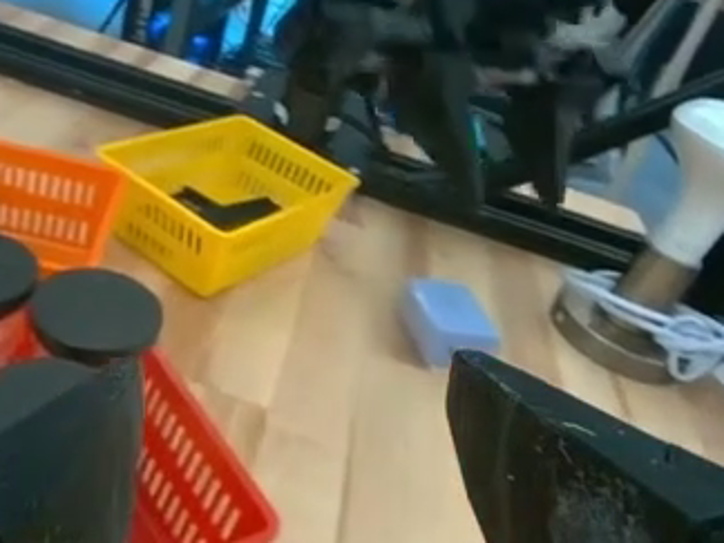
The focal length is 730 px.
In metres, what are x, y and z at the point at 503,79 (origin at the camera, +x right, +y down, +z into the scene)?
(0.080, -0.112, 0.438)

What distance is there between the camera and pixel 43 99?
58.4 cm

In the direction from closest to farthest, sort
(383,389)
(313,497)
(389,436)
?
(313,497)
(389,436)
(383,389)

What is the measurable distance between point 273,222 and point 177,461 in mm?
189

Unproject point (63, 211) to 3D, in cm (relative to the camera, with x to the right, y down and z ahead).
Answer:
(-18.0, -3.6, 41.6)

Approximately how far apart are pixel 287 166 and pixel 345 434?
22.9 centimetres

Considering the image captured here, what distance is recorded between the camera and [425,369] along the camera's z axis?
453 millimetres

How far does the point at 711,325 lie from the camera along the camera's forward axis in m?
0.531

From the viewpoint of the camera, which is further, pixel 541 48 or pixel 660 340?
pixel 660 340

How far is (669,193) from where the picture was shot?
1.740ft

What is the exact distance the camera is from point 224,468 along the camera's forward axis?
0.263 m

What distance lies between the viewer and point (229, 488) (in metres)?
0.262

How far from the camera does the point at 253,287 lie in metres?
0.463

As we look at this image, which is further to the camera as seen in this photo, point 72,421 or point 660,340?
point 660,340

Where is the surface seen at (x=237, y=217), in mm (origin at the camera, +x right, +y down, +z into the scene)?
(-84, -36, 483)

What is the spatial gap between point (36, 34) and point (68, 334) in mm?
595

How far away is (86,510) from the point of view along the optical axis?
2.88 inches

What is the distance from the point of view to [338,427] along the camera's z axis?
1.261 ft

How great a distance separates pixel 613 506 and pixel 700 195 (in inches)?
18.35

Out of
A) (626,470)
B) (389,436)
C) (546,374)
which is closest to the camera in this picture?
(626,470)

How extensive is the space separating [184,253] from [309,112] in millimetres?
217

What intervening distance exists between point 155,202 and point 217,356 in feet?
0.332

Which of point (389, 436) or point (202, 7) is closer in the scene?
point (389, 436)
